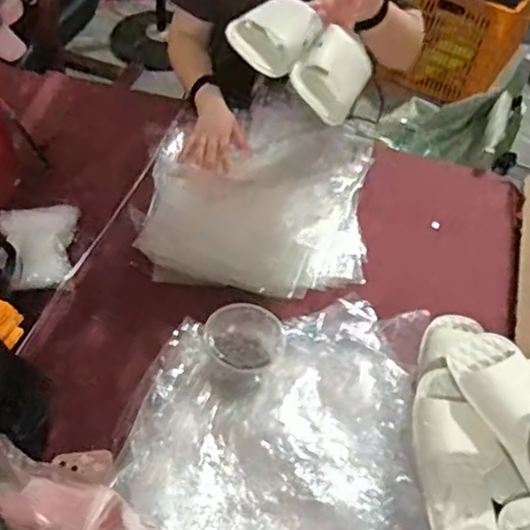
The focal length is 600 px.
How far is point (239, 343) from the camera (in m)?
0.836
